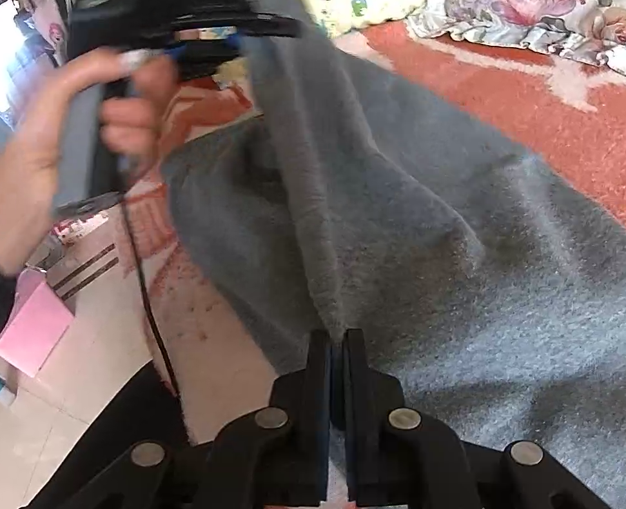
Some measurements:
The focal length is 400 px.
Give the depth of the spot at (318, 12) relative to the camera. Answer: 17 inches
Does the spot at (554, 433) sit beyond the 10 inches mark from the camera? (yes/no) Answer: no
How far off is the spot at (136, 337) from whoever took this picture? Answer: 44 inches
